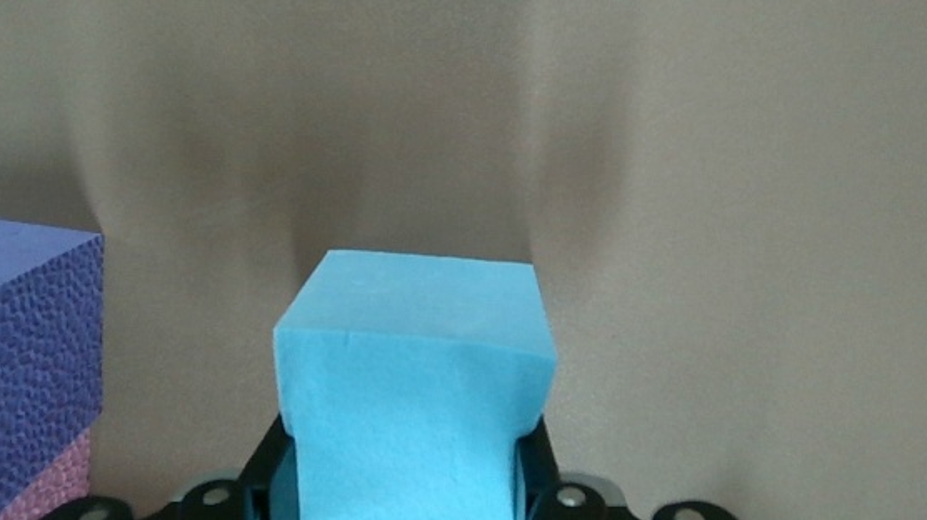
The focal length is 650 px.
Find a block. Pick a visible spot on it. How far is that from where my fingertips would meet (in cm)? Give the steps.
Where the fingertips would meet: pixel (409, 464), depth: about 16.4 cm
Block: pixel (417, 359), depth: about 13.6 cm
Forward = object depth - fingertip depth = 13.6 - 16.4 = -2.8 cm
Right of the fingertips: about 0.3 cm
Down from the fingertips: about -3.3 cm
Total distance = sqrt(forward^2 + right^2 + down^2) = sqrt((-2.8)^2 + 0.3^2 + (-3.3)^2) = 4.3 cm
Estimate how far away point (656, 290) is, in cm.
19.1
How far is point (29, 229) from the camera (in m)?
0.184
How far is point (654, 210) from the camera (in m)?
0.185
